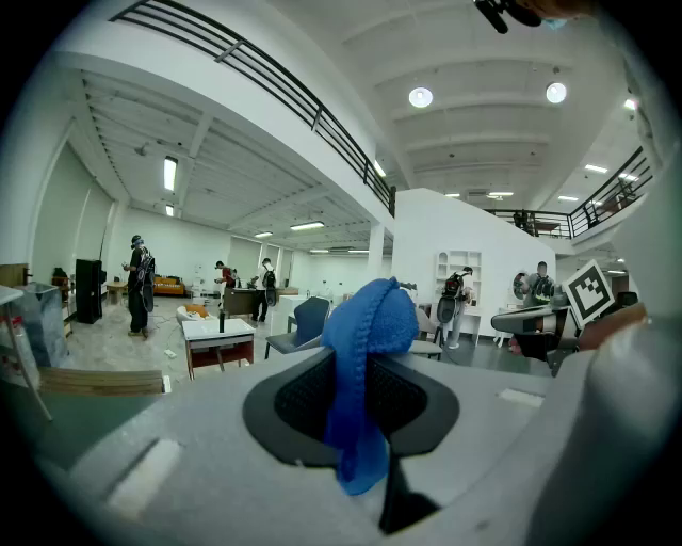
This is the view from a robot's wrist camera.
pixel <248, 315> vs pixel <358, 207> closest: pixel <358, 207>
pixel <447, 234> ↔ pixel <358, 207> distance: 7.5 ft
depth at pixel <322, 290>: 23.2 ft
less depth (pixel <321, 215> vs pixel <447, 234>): pixel <447, 234>
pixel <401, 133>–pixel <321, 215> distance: 13.3 ft
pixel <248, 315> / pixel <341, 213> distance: 12.2 ft
